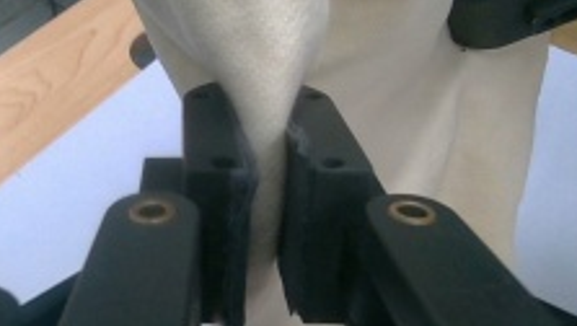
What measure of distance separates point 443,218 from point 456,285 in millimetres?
15

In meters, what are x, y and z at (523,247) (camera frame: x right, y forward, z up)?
(0.130, 0.333, -0.048)

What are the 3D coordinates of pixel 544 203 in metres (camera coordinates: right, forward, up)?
(0.149, 0.353, -0.024)

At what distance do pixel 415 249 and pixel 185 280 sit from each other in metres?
0.029

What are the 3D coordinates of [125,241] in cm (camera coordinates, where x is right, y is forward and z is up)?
(-2.1, 7.0, -1.0)

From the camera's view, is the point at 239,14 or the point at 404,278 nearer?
the point at 404,278

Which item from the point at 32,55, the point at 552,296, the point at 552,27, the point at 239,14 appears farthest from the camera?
the point at 32,55

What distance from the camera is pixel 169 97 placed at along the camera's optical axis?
35.0cm

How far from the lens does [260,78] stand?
0.098m

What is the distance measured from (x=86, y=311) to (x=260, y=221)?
0.049 m

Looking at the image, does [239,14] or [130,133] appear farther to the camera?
[130,133]

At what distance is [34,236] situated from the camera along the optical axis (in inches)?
11.06

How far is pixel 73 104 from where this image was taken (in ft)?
1.178

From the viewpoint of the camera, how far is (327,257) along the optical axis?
89mm

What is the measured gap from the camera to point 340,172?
85 mm

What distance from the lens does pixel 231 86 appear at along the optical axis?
3.90 inches

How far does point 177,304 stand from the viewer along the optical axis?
0.060 meters

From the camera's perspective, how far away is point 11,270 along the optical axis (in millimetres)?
269

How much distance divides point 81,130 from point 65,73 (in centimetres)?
7.3

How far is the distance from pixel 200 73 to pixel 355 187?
4.0cm

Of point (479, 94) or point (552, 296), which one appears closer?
point (479, 94)

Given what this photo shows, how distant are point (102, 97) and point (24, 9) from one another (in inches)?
42.18

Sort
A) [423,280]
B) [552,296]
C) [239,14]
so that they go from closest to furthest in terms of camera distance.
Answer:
[423,280] → [239,14] → [552,296]
